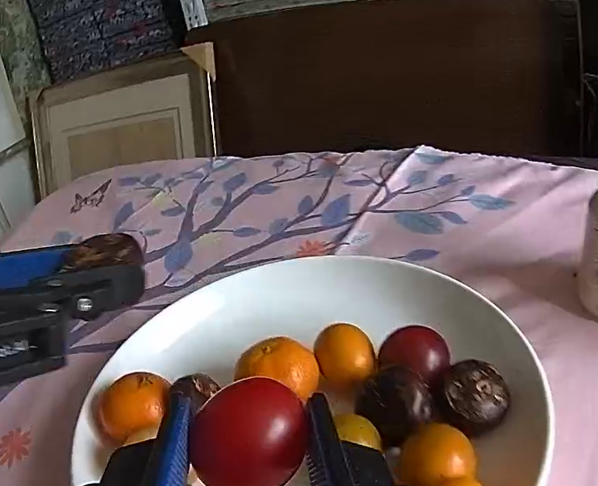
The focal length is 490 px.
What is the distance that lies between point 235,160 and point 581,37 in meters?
0.734

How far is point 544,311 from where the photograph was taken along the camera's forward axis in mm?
311

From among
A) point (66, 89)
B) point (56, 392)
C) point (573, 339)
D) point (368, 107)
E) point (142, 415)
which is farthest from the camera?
point (66, 89)

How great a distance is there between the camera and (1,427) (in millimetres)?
284

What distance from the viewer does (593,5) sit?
74.6 cm

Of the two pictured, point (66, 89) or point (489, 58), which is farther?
point (66, 89)

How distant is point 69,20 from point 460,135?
1194 mm

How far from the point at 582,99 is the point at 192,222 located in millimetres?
848

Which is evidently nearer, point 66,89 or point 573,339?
point 573,339

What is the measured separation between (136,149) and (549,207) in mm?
1093

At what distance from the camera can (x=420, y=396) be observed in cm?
22.1

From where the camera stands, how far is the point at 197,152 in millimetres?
1200

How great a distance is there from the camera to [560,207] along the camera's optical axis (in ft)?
1.358

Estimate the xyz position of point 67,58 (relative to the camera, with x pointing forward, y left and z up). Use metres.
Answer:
(1.378, 0.729, 0.618)

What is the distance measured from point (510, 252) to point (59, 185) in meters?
1.349

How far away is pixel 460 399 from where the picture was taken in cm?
22.4

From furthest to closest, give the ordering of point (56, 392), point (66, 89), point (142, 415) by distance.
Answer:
1. point (66, 89)
2. point (56, 392)
3. point (142, 415)

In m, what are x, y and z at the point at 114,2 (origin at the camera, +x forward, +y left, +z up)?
(1.241, 0.519, 0.721)

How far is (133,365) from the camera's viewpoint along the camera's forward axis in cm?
29.0

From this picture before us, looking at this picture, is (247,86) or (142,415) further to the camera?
(247,86)

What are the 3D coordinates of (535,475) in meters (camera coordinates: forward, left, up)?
(0.179, -0.107, -0.098)

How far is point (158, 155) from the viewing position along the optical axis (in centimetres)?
123.9

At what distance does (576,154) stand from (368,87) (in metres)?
0.498
